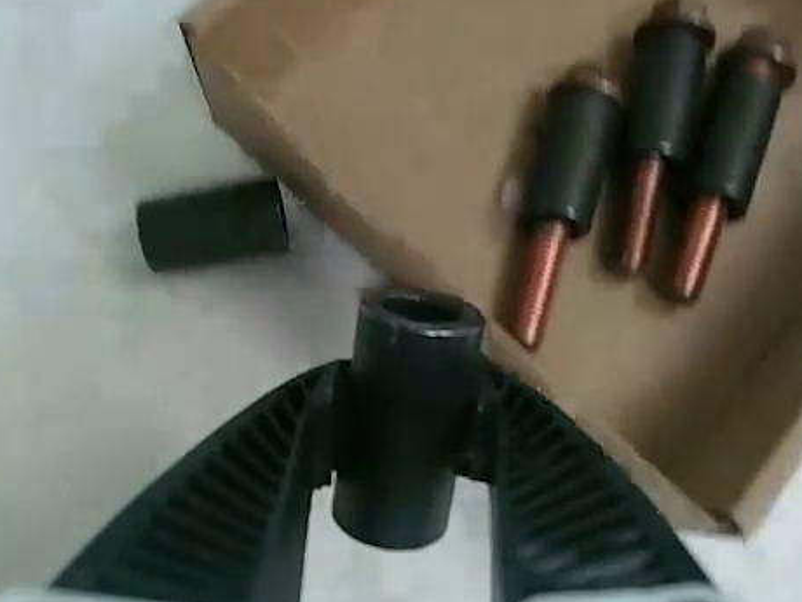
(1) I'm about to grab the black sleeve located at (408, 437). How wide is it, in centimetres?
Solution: 1.9 cm wide.
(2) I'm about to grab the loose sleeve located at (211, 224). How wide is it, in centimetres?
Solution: 1.9 cm wide.
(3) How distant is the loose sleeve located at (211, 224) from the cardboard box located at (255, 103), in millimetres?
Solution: My estimate is 38 mm.
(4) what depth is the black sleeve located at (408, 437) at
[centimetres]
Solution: Close to 11.9 cm.
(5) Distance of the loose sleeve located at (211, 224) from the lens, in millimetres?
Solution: Around 194 mm.
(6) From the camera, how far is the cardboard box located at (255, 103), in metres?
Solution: It's roughly 0.171 m from the lens.
